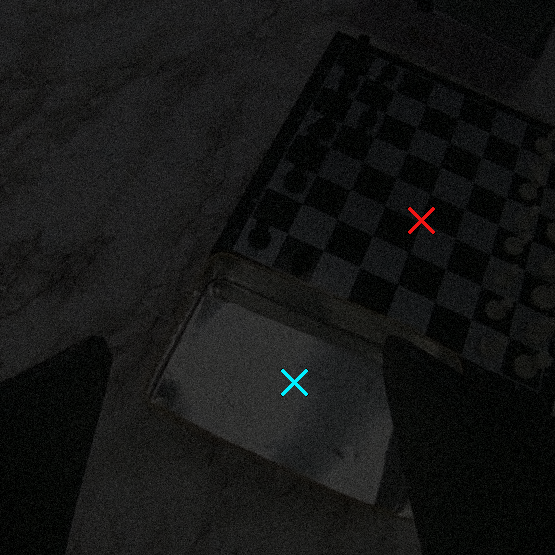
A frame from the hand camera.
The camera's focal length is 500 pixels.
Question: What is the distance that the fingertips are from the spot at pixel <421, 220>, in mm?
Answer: 311

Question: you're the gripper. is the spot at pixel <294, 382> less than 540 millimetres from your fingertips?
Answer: Yes.

